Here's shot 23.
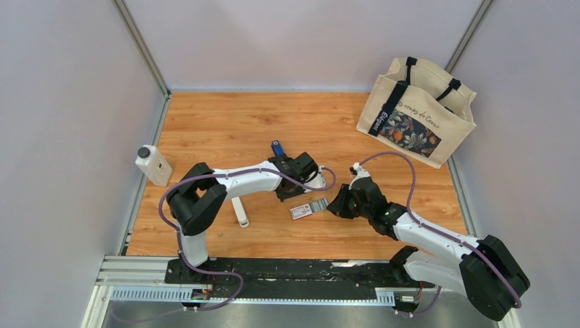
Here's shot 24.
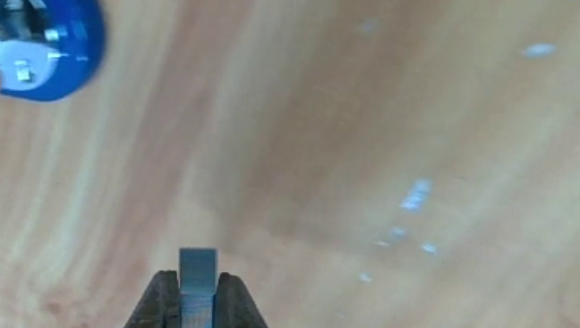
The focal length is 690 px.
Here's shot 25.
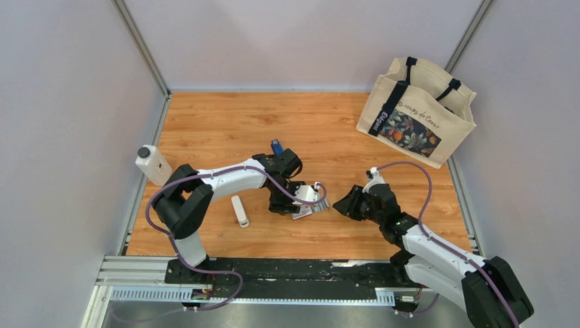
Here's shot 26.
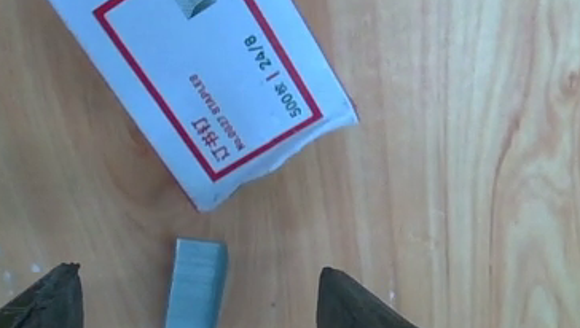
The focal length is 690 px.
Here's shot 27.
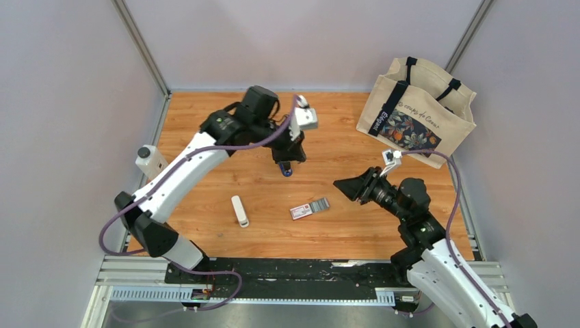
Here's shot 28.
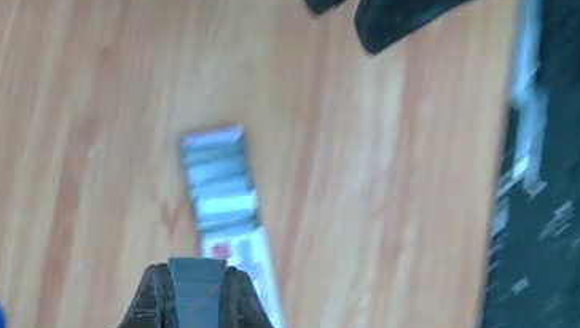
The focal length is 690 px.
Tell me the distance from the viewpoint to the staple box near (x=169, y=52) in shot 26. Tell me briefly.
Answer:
Maybe 5.2 inches.
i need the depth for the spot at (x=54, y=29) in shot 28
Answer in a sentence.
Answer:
The depth is 16.6 inches.
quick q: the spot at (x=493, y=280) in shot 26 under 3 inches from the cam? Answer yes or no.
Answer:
no
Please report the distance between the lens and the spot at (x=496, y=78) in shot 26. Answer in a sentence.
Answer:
Its depth is about 6.2 inches.
